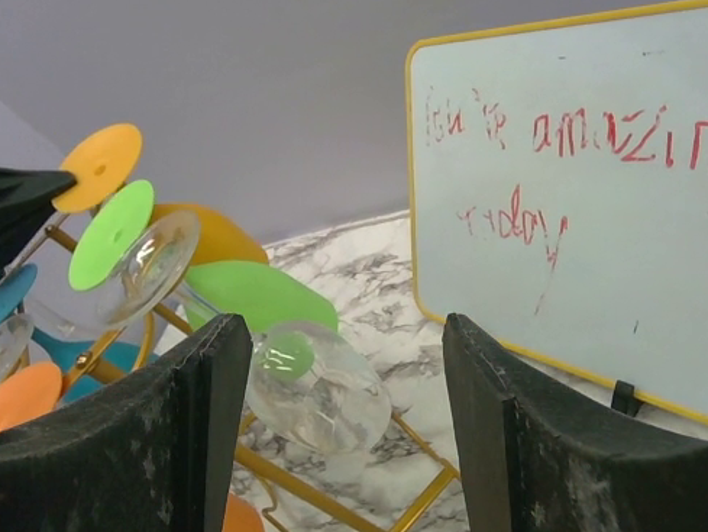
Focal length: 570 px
Along the viewing direction, how far away is the spot at pixel column 660, row 148, in cm? -> 37.3 cm
checking depth order, the spot at pixel column 188, row 364 or the spot at pixel column 439, row 452 nearer the camera? -> The spot at pixel column 188, row 364
Judging by depth only, is the spot at pixel column 2, row 145 nearer to the viewer than the spot at pixel column 423, row 229? -> No
